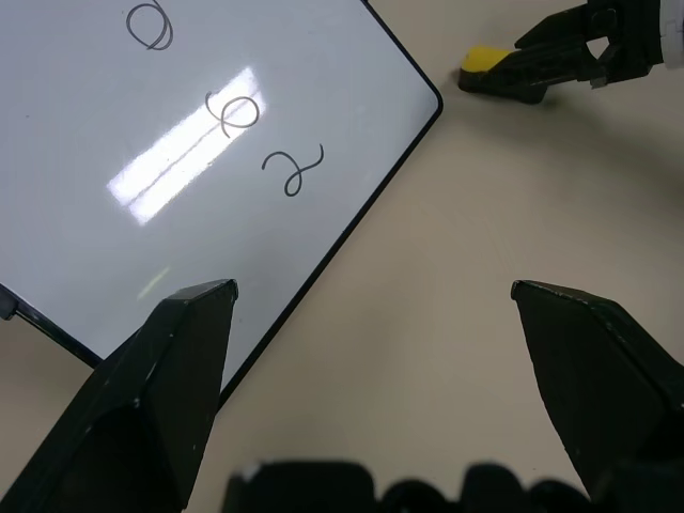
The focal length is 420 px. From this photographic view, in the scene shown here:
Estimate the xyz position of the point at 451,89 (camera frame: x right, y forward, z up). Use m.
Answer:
(0.092, 0.353, 0.143)

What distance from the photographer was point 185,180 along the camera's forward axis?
0.202 metres

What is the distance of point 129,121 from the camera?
0.193 meters

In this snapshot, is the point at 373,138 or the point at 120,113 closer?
the point at 120,113

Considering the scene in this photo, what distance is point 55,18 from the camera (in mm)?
184

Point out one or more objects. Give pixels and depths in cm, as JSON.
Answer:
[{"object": "eraser", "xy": [485, 64], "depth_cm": 32.1}, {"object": "drawings", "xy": [229, 113], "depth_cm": 21.8}]

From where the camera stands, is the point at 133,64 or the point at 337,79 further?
the point at 337,79

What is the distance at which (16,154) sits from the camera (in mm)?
169

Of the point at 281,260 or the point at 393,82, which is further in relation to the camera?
the point at 393,82

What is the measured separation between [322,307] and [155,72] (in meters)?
0.156

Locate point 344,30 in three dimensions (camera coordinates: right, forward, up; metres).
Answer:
(0.002, 0.269, 0.147)

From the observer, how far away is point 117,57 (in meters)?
0.194

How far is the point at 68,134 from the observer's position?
18.0 cm

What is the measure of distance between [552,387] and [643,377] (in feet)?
0.088

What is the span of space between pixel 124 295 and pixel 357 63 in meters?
0.196

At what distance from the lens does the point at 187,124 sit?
206 mm

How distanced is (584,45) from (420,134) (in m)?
0.112

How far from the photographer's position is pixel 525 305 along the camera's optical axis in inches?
3.95
